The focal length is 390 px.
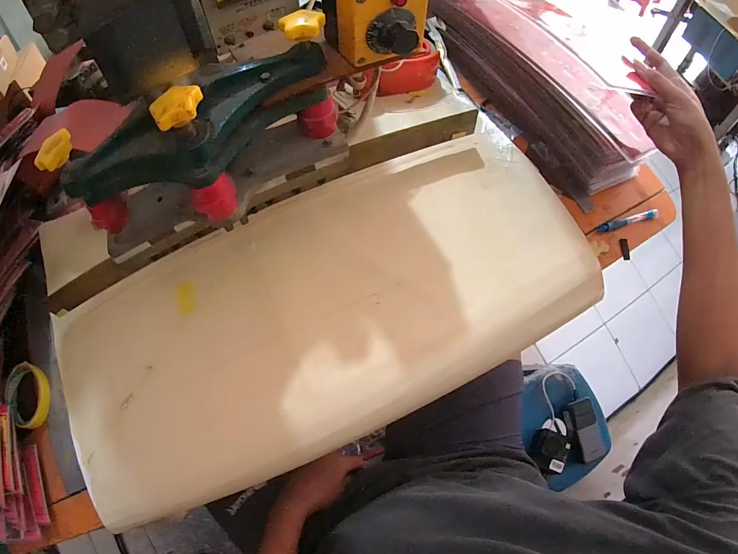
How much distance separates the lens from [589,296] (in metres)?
0.419

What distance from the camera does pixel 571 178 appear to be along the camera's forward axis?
0.472 m

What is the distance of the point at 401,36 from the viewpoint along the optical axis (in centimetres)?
27.6

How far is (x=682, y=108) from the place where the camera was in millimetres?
290

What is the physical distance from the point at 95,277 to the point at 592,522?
0.530 meters

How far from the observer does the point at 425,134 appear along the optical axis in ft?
1.466

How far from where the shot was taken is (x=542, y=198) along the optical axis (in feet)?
1.497

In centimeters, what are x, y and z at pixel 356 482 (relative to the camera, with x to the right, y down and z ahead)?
(-2.0, 27.5, 47.1)

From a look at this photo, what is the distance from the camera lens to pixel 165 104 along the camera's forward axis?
0.209m

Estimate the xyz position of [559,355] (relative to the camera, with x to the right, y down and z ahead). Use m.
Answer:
(0.655, 0.266, 1.206)

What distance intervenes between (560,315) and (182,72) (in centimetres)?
44.3

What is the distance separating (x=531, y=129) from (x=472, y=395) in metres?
0.402

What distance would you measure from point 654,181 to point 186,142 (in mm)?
639

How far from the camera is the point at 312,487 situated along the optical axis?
47.0cm

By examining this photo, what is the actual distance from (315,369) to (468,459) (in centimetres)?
28.6

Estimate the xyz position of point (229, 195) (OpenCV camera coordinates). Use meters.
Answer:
(-0.115, -0.068, 0.302)

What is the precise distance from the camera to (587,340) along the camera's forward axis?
1.226m

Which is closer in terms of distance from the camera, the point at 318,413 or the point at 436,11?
the point at 318,413

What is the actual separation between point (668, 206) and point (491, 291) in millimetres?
364
